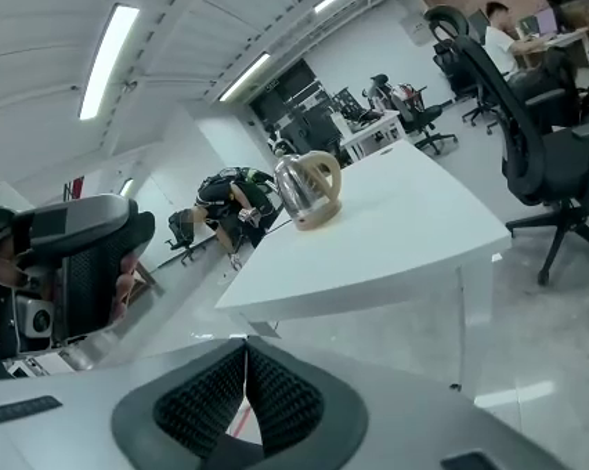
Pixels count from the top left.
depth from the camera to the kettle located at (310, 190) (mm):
593
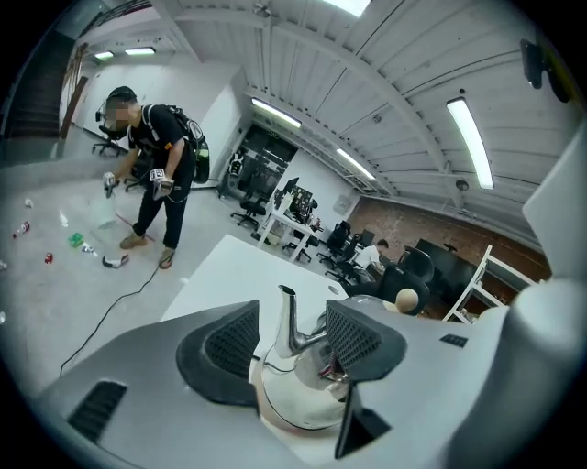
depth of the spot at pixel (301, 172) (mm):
4653
